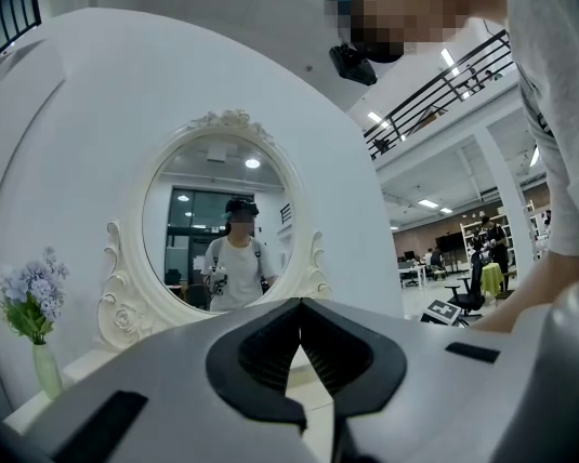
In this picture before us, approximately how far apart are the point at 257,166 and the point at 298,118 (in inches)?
15.00

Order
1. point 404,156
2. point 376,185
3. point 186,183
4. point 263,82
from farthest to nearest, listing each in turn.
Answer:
point 404,156 > point 376,185 > point 263,82 > point 186,183

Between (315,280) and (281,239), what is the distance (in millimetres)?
169

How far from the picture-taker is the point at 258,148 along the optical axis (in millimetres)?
546

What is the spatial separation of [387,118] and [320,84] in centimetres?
201.3

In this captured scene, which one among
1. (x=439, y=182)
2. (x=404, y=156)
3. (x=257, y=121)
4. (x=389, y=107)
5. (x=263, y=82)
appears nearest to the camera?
(x=257, y=121)

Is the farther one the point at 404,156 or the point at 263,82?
the point at 404,156

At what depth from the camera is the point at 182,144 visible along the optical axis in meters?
0.420

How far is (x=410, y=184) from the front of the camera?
2923 millimetres

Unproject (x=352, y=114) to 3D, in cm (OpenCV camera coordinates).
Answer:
(182.6, -342.8, 386.7)

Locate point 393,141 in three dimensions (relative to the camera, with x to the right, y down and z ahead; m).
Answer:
(2.064, -1.773, 2.590)

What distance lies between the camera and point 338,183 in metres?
0.707

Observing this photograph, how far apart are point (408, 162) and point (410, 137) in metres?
0.441

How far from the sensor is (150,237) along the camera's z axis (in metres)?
0.366

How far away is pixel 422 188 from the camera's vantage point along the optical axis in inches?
122.11

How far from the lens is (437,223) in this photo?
16.322 feet

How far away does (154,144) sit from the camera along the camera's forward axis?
37.5 centimetres

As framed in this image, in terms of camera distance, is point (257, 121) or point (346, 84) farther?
point (346, 84)

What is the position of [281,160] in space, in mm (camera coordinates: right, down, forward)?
(-29, -255, 552)

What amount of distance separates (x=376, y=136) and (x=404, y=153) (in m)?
1.034

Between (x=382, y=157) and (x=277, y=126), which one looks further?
(x=382, y=157)

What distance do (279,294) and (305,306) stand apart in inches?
14.41

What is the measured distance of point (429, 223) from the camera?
5192mm
